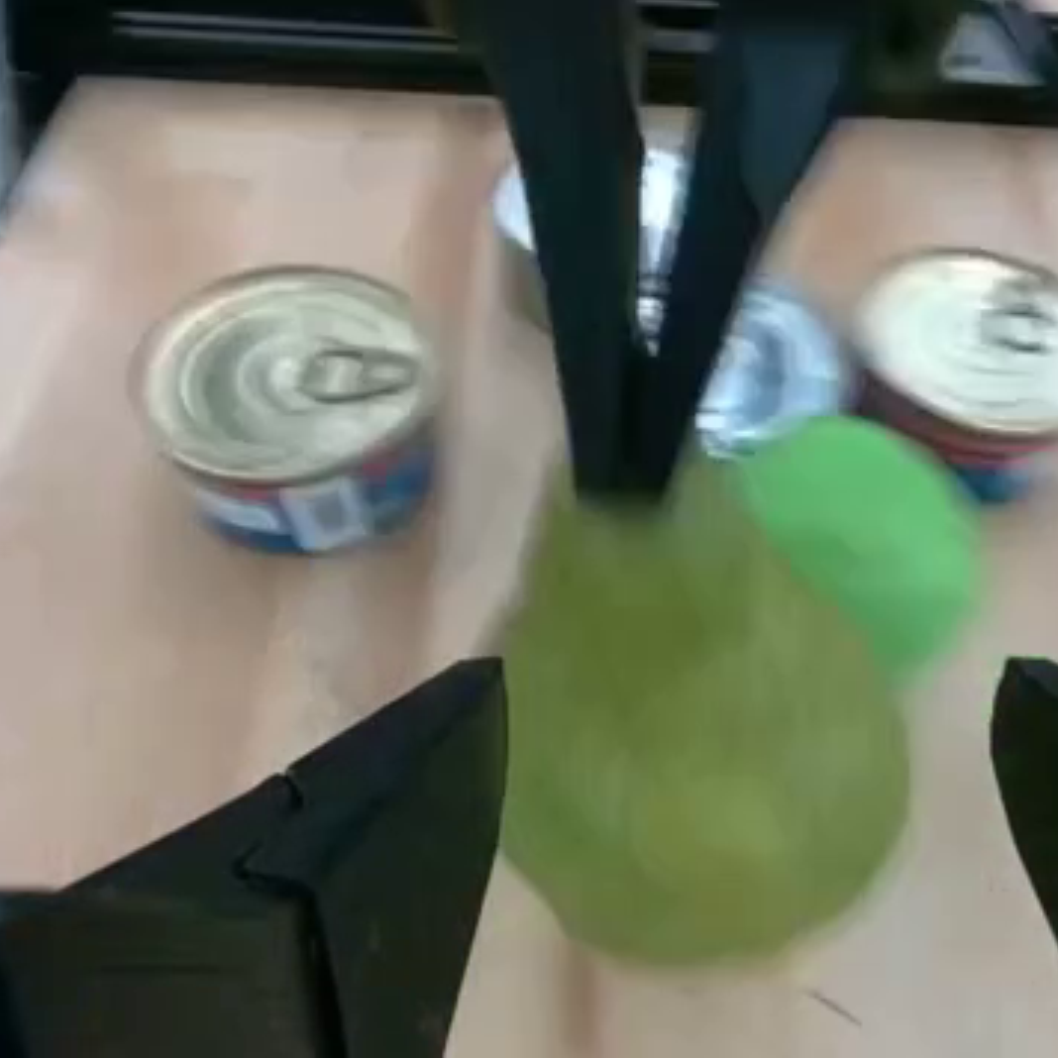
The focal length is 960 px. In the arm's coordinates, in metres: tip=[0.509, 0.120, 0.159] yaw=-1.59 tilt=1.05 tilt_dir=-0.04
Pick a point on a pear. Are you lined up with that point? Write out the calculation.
Pear: pixel (702, 717)
Spot straight below the gripper: (716, 824)
Gap right in the image ≈ -0.002 m
Gap up in the image ≈ 0.012 m
Image right, in the arm's axes = (cos(yaw), sin(yaw)) = (cos(-1.59), sin(-1.59)) = (-0.019, -1.000)
Image up, in the arm's axes = (-sin(yaw), cos(yaw)) = (1.000, -0.019)
Move = gap right × image right + gap up × image up = -0.002 × (-0.019, -1.000) + 0.012 × (1.000, -0.019) = (0.012, 0.002) m
Goal = tip + move = (0.509, 0.120) + (0.012, 0.002) = (0.521, 0.122) m
Length of the move = √(0.012² + 0.002²) = 0.012 m
Lined up (within 0.02 m)? 0.012 < 0.02, so yes
